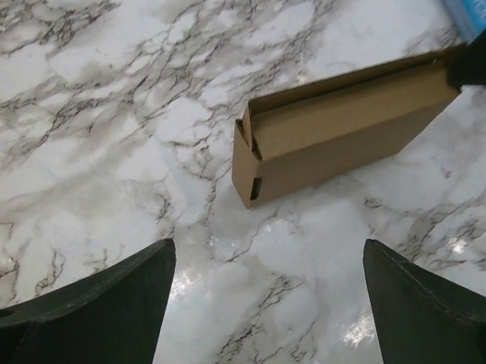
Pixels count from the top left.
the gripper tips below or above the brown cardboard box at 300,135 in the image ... below
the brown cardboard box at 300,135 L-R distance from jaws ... right by 15 millimetres
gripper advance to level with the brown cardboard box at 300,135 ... 59 millimetres
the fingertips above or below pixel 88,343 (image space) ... above
